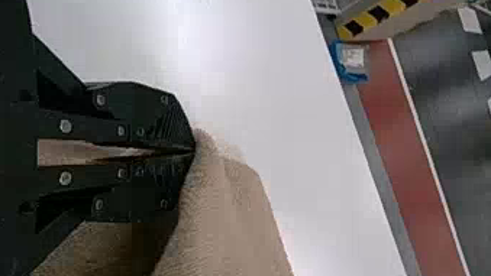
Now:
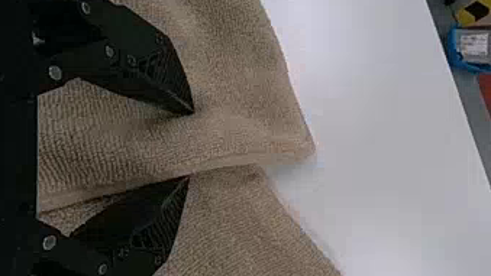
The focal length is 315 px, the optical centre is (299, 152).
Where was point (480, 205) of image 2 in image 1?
[372, 209]
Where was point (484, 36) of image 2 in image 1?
[360, 51]
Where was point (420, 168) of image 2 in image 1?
[332, 186]
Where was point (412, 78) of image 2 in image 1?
[322, 116]
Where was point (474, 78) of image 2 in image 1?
[354, 87]
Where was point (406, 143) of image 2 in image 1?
[321, 168]
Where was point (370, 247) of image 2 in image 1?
[302, 254]
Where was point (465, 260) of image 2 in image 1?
[365, 252]
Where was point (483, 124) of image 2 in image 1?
[362, 127]
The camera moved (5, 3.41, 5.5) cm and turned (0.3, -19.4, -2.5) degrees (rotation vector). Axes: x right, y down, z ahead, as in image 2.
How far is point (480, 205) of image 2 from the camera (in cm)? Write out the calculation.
Match in image 1: (372, 209)
Lens distortion: small
With the camera's turn undone = (372, 209) rotated by (-0.3, 19.4, 2.5) degrees = (496, 226)
Shift in y = 226 - 205 = 21 px
Pixels from centre = 226 - 152 = 74 px
Depth = (focal length * move down - pixels from centre * move ahead) / shift = (315 * 3.41 - 74 * 5.5) / 21 = (1074.15 - 407) / 21 = 667.15 / 21 = 31.8 cm
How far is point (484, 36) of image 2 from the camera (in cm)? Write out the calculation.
Match in image 1: (360, 51)
Lens distortion: small
With the camera's turn undone = (360, 51) rotated by (-0.3, 19.4, 2.5) degrees = (489, 44)
Shift in y = 44 - 36 = 8 px, too small to triangulate
Depth by eye ~ 170.2 cm
